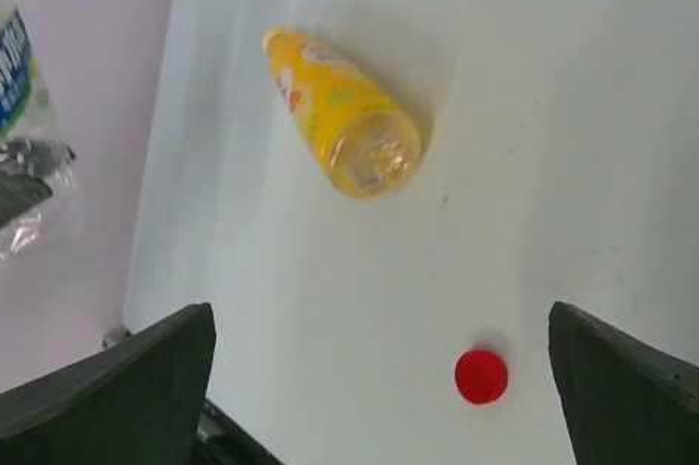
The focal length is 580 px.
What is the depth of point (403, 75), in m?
0.428
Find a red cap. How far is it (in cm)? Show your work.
Pixel: (481, 371)
Edges: (481, 349), (481, 403)
Span in the image = 403 - 349 = 54 px
Actual span ≈ 3.2 cm
Depth = focal length * actual span / span in the image = 580 * 3.2 / 54 = 34.4 cm
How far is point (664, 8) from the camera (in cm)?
28.8
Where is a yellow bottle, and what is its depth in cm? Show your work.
Pixel: (356, 131)
Edges: (300, 132), (373, 82)
Span in the image = sqrt((373 - 300)^2 + (132 - 82)^2) = 88 px
Actual span ≈ 6.1 cm
Depth = focal length * actual span / span in the image = 580 * 6.1 / 88 = 40.2 cm
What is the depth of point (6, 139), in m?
0.346
